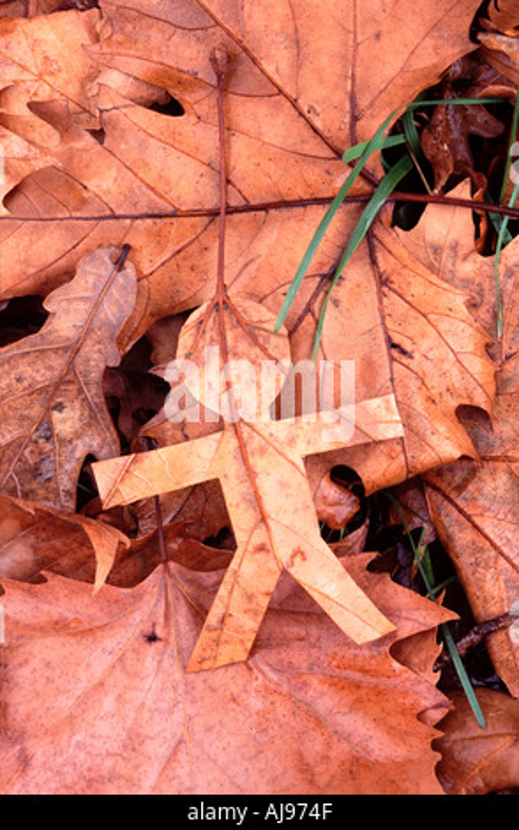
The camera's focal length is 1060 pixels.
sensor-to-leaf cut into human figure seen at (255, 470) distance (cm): 30.8
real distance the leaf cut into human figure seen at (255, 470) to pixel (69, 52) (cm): 14.2
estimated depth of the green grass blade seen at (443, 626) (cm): 34.8
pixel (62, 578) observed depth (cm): 32.5
